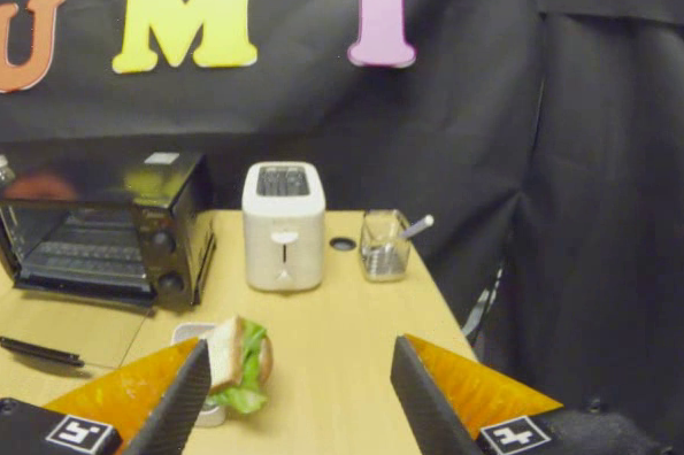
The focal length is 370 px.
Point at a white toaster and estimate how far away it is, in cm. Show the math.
Position in the image: (282, 226)
Edges: (244, 226), (324, 226)
Size in the image = 324 − 244 = 80 px
Actual size ≈ 11.6 cm
Distance = focal length × actual size ÷ size in the image = 370 × 11.6 ÷ 80 = 53.6 cm
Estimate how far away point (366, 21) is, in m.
0.73
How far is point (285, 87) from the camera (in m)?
0.79
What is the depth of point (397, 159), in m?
0.85
